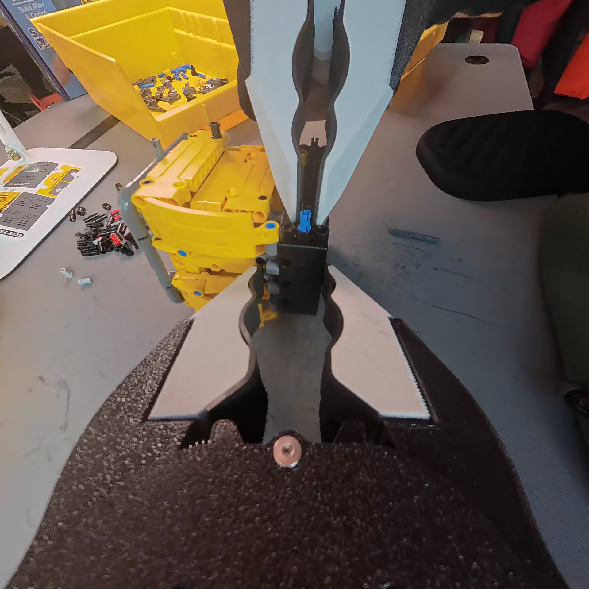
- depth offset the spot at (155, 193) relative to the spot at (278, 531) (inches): 3.0
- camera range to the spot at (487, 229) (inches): 8.9
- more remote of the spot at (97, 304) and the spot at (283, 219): spot at (97, 304)
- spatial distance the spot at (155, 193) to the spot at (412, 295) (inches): 7.3
